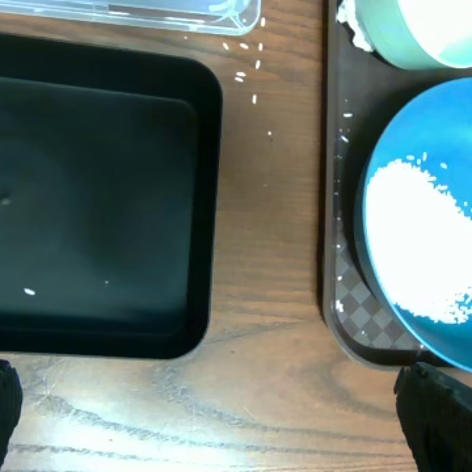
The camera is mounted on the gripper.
Compared with panning left, does panning the camera right carry less or more chance of the black tray near 4,156 blocking the middle of the view?
less
To set a cup down as far from the mint-green bowl near 462,32 as possible, which side of the image should it go on, left or right?
left
